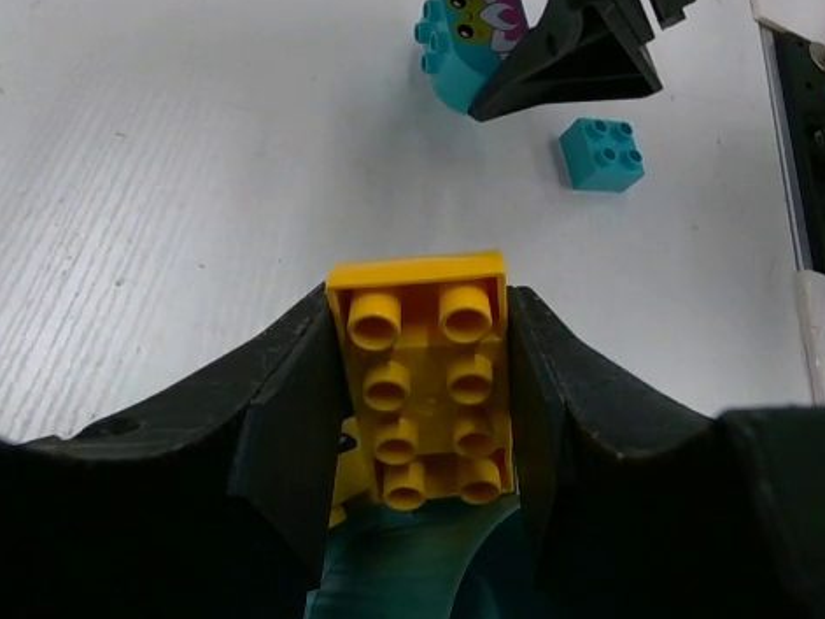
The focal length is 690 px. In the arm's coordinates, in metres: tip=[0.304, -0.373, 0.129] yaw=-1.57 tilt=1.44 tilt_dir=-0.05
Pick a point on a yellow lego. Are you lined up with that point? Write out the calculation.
Yellow lego: pixel (421, 323)
Spot straight below the gripper: (424, 298)
Gap right in the image ≈ -0.005 m
Gap up in the image ≈ -0.011 m
Image right, in the arm's axes = (cos(yaw), sin(yaw)) = (cos(-1.57), sin(-1.57)) = (0.001, -1.000)
Image up, in the arm's axes = (-sin(yaw), cos(yaw)) = (1.000, 0.001)
Move = gap right × image right + gap up × image up = -0.005 × (0.001, -1.000) + (-0.011) × (1.000, 0.001) = (-0.011, 0.005) m
Target = tip + move = (0.304, -0.373) + (-0.011, 0.005) = (0.293, -0.368) m
Distance to move = √((-0.011)² + 0.005²) = 0.012 m
Lined up (within 0.02 m)? 0.012 < 0.02, so yes
